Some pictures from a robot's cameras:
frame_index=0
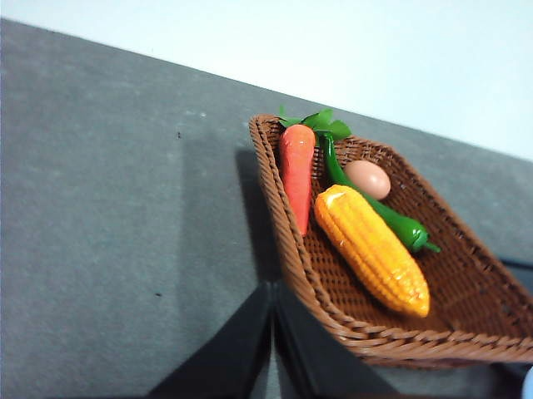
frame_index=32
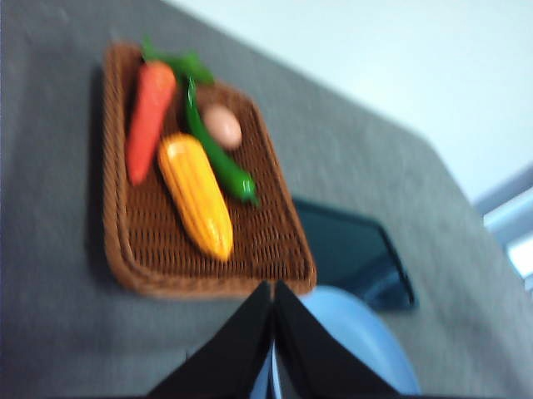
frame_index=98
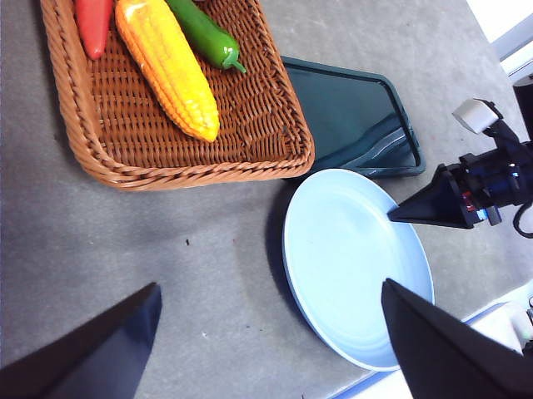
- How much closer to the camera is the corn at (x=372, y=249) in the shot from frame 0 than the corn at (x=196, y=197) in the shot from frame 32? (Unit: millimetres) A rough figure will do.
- 51 mm.
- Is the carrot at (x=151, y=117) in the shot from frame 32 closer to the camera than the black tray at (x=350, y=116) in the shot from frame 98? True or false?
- True.
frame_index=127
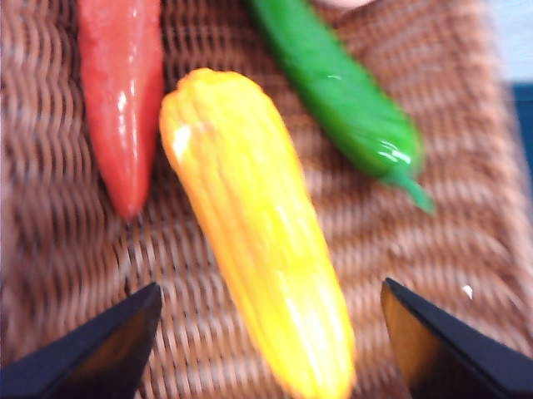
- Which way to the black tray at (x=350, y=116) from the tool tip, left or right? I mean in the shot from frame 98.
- Right.
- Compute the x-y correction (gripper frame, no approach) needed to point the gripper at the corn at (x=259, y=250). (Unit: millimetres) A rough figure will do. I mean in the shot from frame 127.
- 6 mm left and 5 mm up.
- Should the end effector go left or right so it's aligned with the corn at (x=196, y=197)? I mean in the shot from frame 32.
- Left.
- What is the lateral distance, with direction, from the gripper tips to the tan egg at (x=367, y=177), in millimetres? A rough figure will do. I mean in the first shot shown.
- 105 mm right.
